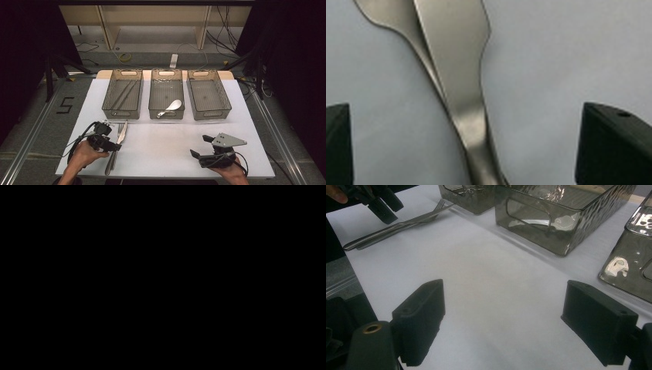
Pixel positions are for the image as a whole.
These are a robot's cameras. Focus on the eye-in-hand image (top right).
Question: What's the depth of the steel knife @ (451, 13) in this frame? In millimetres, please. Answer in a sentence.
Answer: The range from the camera to the steel knife @ (451, 13) is 130 millimeters.

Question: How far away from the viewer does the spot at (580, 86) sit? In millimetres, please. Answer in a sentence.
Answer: In this image, the depth of the spot at (580, 86) is roughly 145 millimeters.

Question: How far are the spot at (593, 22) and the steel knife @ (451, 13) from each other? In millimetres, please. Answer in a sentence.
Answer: From the spot at (593, 22) to the steel knife @ (451, 13) it is 53 millimeters.

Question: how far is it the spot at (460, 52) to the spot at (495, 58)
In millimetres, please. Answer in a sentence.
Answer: The direct distance between the spot at (460, 52) and the spot at (495, 58) works out to 14 millimeters.

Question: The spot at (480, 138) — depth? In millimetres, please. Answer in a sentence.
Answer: The spot at (480, 138) sits 130 millimeters from the camera.

